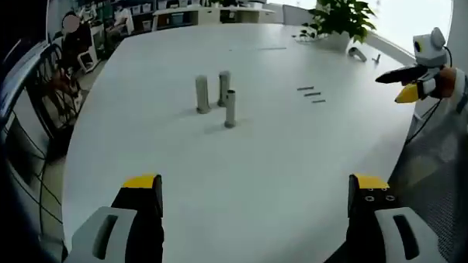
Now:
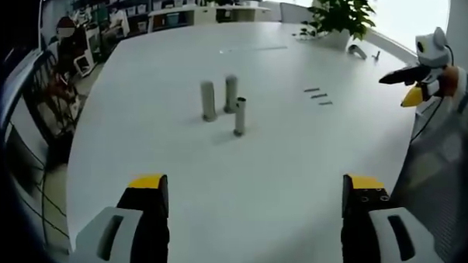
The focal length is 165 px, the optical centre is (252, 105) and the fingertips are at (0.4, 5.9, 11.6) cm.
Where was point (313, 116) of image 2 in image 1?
[305, 113]
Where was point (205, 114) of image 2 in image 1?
[199, 107]
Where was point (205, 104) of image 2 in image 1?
[199, 97]
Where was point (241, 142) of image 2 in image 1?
[233, 135]
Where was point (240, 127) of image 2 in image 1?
[231, 119]
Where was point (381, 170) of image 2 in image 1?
[375, 168]
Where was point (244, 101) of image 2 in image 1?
[234, 93]
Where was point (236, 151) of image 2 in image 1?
[227, 144]
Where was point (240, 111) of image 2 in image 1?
[230, 104]
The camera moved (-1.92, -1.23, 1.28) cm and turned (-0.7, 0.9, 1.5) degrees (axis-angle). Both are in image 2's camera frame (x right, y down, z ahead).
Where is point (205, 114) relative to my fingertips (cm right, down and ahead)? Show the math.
Match in image 1: (199, 107)
Lens distortion: small
With the camera's turn undone = (199, 107) rotated by (0.7, -0.9, -1.5) degrees = (196, 106)
Shift in x = 196 − 205 = -9 px, too small to triangulate
Estimated depth ≈ 26.0 cm
Right of the camera ≈ -7.6 cm
Down from the camera ≈ 1.4 cm
Offset = (right, down, depth) − fingertips = (-7.6, 1.4, 26.0) − (0.4, 5.9, 11.6) = (-8.0, -4.5, 14.4) cm
If I closed now, would that point be between the fingertips? no
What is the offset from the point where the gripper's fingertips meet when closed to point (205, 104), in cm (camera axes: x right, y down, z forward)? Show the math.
Match in image 1: (199, 97)
Lens distortion: small
With the camera's turn undone = (199, 97) rotated by (0.7, -0.9, -1.5) degrees = (196, 96)
Shift in x = 196 − 205 = -9 px, too small to triangulate
Estimated depth ≈ 24.8 cm
Right of the camera ≈ -7.3 cm
Down from the camera ≈ -0.2 cm
Offset = (right, down, depth) − fingertips = (-7.3, -0.2, 24.8) − (0.4, 5.9, 11.6) = (-7.7, -6.1, 13.2) cm
If I closed now, would that point be between the fingertips? no
